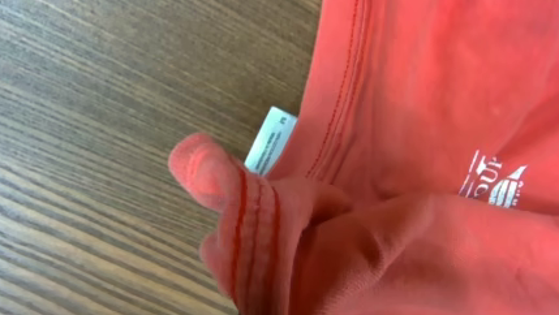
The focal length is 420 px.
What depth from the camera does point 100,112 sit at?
0.176 m

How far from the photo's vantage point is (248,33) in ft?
0.593

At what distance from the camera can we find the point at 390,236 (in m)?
0.176

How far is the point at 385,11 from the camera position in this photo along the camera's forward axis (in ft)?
0.587

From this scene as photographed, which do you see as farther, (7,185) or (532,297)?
(532,297)

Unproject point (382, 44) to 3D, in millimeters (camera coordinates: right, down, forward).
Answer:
(44, -48, 181)

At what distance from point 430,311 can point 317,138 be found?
0.099 meters

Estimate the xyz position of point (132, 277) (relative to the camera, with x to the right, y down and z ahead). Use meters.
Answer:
(-0.068, 0.055, 0.192)

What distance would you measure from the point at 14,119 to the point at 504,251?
0.738ft

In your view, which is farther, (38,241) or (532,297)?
(532,297)

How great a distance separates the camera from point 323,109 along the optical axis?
182mm

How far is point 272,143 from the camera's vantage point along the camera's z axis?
0.189 metres

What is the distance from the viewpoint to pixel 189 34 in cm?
17.6

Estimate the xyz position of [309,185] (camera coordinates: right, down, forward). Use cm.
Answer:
(1.2, 1.1, 17.2)

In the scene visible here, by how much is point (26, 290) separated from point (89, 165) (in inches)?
2.52

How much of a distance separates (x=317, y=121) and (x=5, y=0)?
13.0 cm

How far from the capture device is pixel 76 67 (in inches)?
6.71

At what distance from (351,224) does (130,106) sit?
10.4cm

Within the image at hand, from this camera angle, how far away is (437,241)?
191 millimetres
